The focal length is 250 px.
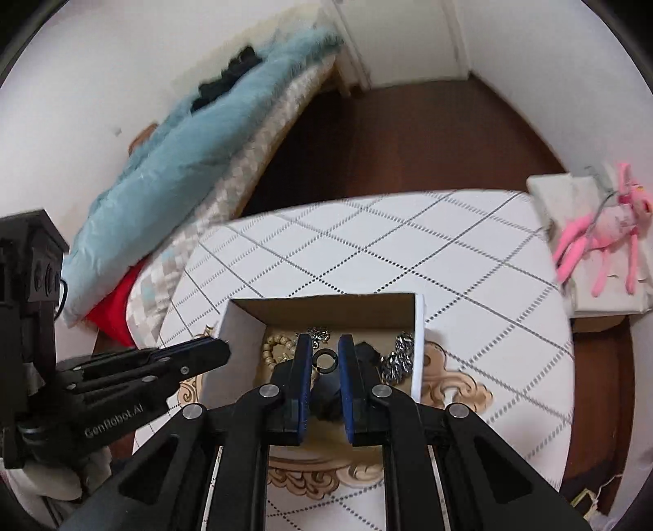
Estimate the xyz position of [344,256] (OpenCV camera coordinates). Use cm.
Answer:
(2.3, -2.5, 29.7)

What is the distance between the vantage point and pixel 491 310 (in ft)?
0.656

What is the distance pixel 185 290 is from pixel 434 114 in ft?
4.996

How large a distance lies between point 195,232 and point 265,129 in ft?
1.370

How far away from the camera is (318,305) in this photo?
20.8cm

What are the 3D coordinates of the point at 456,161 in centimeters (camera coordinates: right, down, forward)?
(57.8, -50.8, 91.0)

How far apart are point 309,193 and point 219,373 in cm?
103.7

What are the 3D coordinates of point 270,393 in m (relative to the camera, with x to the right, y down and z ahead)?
(-0.018, 0.038, 0.075)

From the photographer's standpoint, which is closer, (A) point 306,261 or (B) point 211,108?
(A) point 306,261

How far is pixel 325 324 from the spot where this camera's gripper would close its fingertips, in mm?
113

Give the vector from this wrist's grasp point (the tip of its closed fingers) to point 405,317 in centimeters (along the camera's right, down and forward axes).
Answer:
(6.7, -0.3, 7.3)

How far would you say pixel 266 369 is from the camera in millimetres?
256

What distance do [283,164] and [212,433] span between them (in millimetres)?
1502

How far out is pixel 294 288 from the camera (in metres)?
0.301

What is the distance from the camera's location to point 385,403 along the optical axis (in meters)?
0.070

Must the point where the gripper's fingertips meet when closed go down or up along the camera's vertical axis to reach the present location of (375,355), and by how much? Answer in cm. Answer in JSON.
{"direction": "down", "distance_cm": 2.5}

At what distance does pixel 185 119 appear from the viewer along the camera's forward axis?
46.63 inches

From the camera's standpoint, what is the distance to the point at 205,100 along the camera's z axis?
1.055 meters

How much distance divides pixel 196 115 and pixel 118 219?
1.255 ft

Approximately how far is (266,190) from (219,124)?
2.587 feet

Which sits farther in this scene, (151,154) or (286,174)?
(286,174)

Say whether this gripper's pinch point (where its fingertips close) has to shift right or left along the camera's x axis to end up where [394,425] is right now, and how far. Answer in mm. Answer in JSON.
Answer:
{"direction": "right", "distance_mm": 18}

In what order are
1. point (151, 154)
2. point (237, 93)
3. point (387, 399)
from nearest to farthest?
point (387, 399), point (151, 154), point (237, 93)

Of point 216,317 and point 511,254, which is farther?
point 216,317

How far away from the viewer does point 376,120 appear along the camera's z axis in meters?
1.300

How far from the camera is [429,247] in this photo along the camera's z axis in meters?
0.260

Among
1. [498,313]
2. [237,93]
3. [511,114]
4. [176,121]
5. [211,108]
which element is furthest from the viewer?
[176,121]
